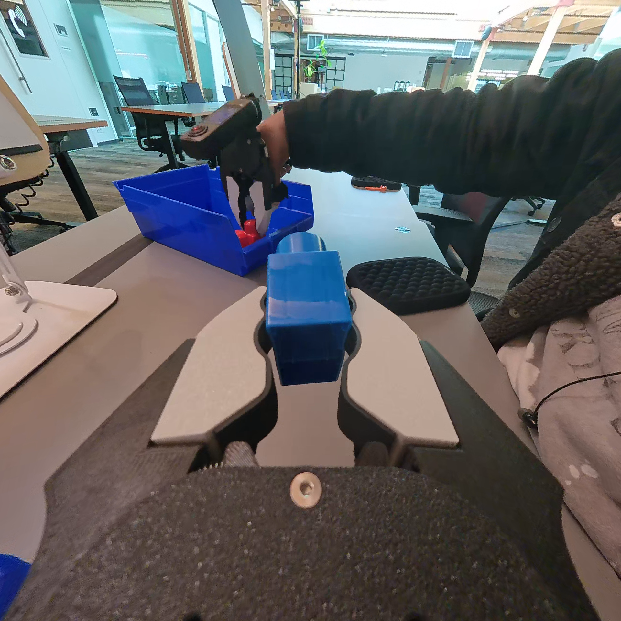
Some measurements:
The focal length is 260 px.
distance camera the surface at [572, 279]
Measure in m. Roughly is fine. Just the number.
0.25
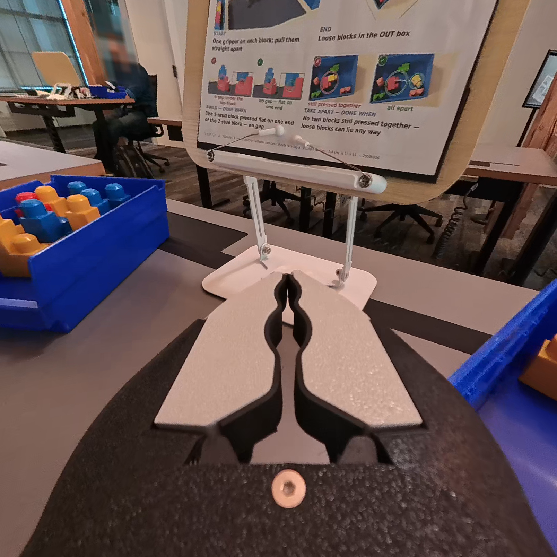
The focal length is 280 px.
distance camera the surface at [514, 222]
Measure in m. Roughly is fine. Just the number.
2.09
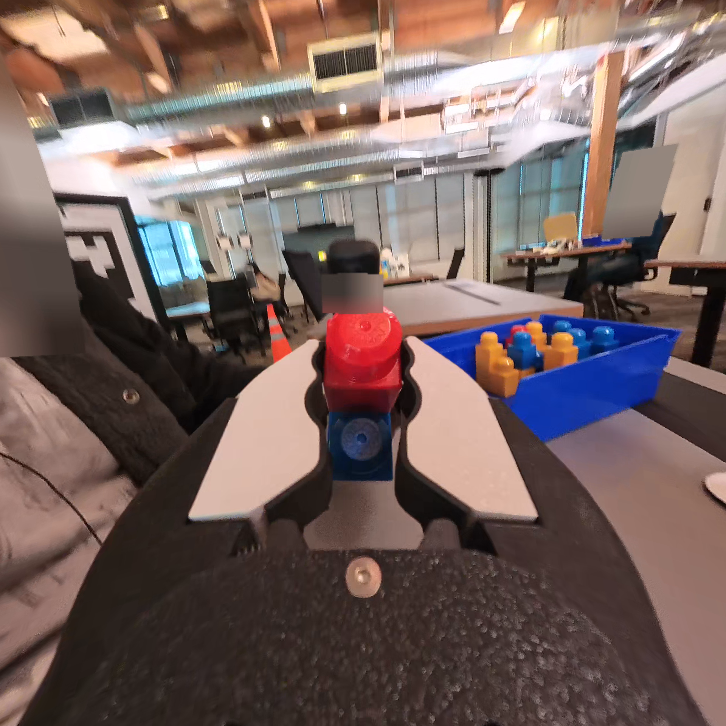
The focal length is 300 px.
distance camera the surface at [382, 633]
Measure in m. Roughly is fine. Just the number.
0.04
